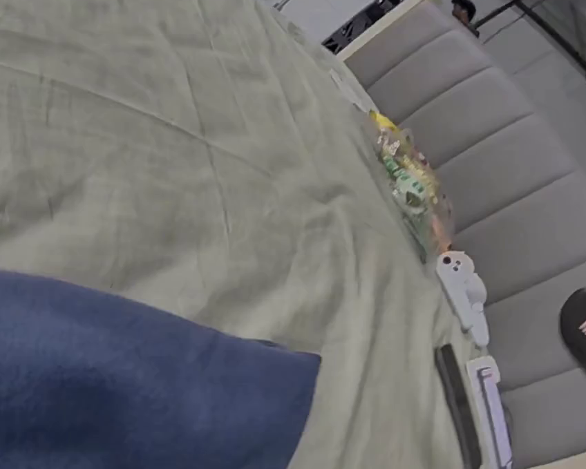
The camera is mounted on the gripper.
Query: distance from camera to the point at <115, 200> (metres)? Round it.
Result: In this image, the depth of the point at <115, 200> is roughly 0.18 metres.
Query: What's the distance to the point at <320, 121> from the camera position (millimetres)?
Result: The z-distance from the camera to the point at <320, 121> is 543 millimetres.
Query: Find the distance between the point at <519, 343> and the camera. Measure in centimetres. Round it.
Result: The camera is separated from the point at <519, 343> by 66 centimetres.
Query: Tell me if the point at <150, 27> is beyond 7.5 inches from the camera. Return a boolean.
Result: true
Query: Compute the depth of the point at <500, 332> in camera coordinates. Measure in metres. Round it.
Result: The point at <500, 332> is at a depth of 0.69 metres.
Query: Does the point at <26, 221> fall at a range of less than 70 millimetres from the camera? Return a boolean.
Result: false
